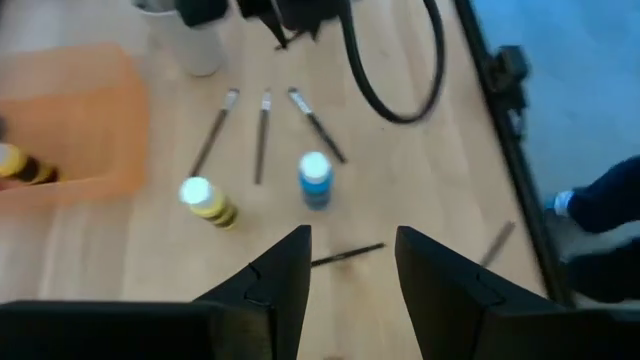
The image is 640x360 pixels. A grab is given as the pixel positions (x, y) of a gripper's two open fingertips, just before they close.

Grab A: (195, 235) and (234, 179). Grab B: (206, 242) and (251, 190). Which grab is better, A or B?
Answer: A

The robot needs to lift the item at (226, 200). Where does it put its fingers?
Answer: [[188, 223], [226, 182]]

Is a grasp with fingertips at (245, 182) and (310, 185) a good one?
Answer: No

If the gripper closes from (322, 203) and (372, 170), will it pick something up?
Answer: No

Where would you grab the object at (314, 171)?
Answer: [[289, 181], [341, 176]]

